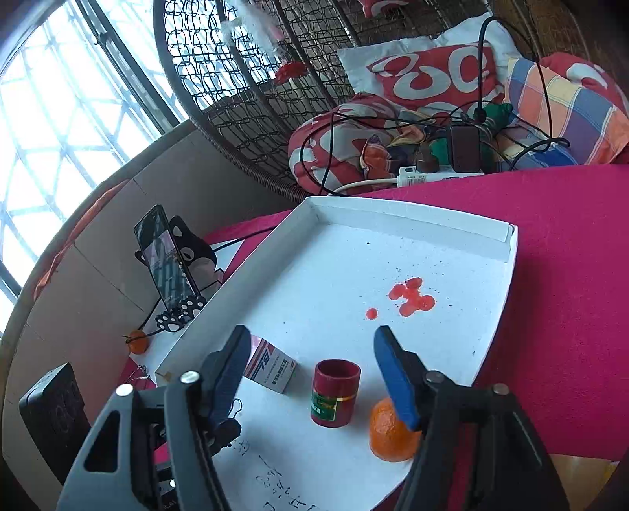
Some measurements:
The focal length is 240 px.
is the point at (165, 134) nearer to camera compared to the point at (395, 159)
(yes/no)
no
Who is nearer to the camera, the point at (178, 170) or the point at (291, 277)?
the point at (291, 277)
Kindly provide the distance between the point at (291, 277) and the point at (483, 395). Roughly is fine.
24 cm
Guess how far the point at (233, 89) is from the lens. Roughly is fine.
43 cm
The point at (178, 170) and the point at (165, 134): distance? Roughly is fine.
12 cm
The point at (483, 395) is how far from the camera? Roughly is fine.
6 cm
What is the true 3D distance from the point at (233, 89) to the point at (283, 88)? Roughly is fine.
15 cm
